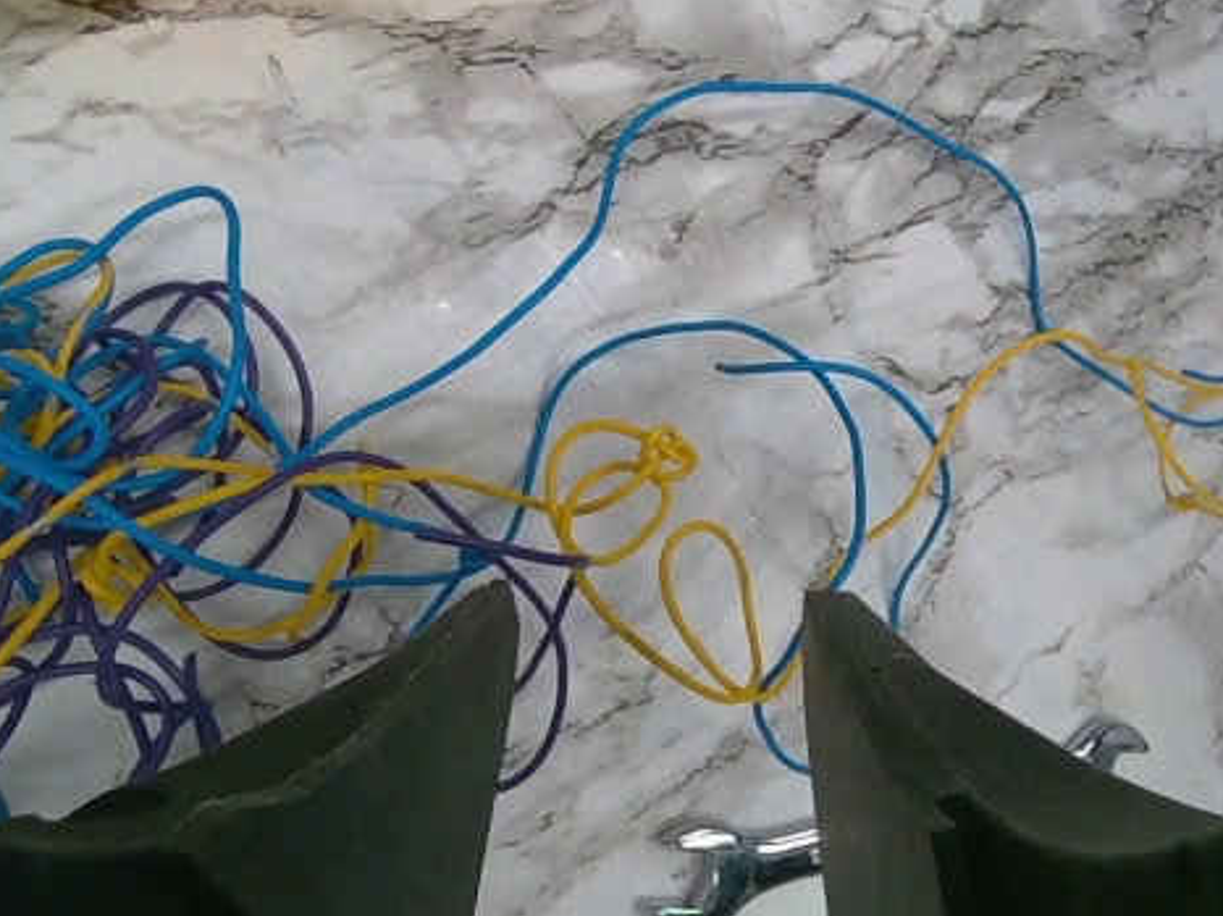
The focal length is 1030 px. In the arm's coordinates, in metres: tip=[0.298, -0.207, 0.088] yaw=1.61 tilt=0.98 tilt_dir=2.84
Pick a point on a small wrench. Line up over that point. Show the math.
Small wrench: pixel (741, 862)
Where the gripper would land: (527, 588)
Offset right in the picture ≈ 0.050 m
Offset up in the picture ≈ -0.063 m
Picture right, in the arm's axes = (cos(yaw), sin(yaw)) = (cos(1.61), sin(1.61)) = (-0.039, 0.999)
Picture up, in the arm's axes = (-sin(yaw), cos(yaw)) = (-0.999, -0.039)
Move = offset right × picture right + offset up × picture up = 0.050 × (-0.039, 0.999) + (-0.063) × (-0.999, -0.039) = (0.061, 0.052) m
Goal = tip + move = (0.298, -0.207) + (0.061, 0.052) = (0.359, -0.155) m
Length of the move = √(0.061² + 0.052²) = 0.080 m
Lined up before moving (within 0.02 m)? 0.080 ≥ 0.02, so no
